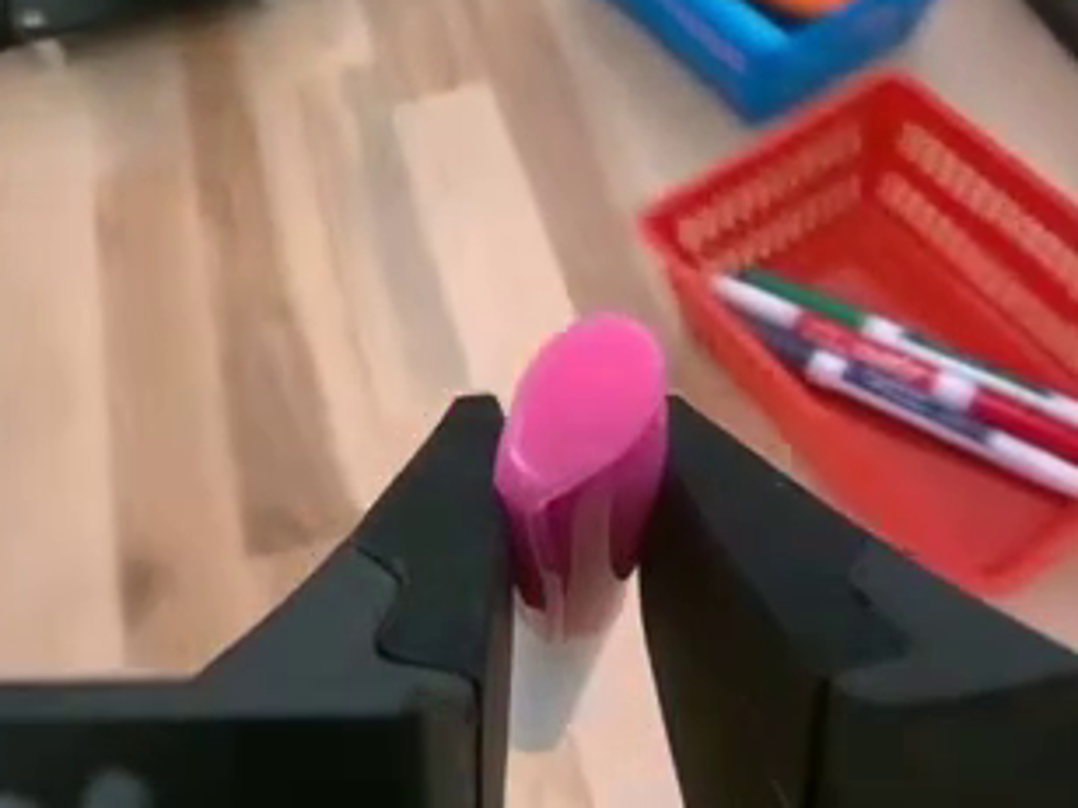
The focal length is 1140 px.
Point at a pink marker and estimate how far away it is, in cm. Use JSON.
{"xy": [582, 431], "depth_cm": 8.3}
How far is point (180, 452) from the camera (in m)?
0.403
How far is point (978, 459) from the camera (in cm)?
36.0
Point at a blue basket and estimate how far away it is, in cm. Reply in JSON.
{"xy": [761, 61], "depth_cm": 41.8}
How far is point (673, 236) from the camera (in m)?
0.378
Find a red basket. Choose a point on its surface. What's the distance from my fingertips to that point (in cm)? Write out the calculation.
Where the fingertips would meet: at (568, 432), depth ≈ 10.9 cm
Red basket: at (880, 201), depth ≈ 41.7 cm
Forward = object depth - fingertip depth = 41.7 - 10.9 = 30.8 cm
Right of the fingertips ≈ 14.5 cm
Down from the fingertips ≈ -3.2 cm
Total distance = sqrt(forward^2 + right^2 + down^2) = sqrt(30.8^2 + 14.5^2 + (-3.2)^2) = 34.2 cm
